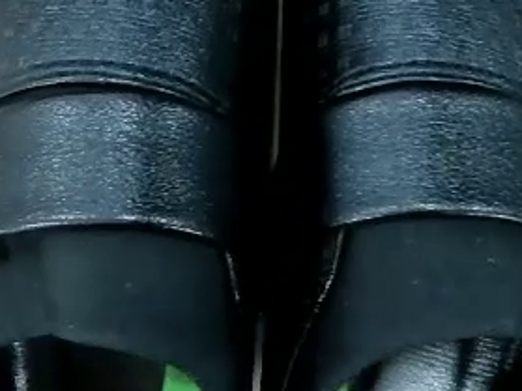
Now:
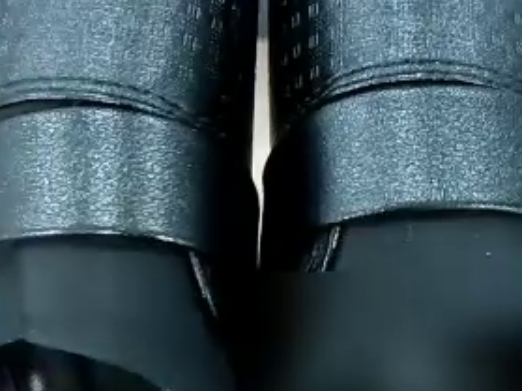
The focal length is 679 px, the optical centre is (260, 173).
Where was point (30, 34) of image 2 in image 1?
moved
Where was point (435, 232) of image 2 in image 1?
moved
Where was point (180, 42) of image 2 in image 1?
moved
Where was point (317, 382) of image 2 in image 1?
moved
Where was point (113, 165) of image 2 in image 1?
moved
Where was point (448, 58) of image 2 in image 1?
moved
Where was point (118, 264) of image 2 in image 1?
moved
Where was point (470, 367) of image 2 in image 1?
on the gripper
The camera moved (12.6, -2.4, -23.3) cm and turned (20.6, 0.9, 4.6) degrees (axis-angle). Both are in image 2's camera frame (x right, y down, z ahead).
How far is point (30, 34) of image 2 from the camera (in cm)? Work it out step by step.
In image 1: it moved, so can't triangulate
Estimated depth ≈ 11.1 cm
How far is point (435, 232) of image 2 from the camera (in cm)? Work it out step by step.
In image 1: it moved, so can't triangulate
Estimated depth ≈ 9.8 cm
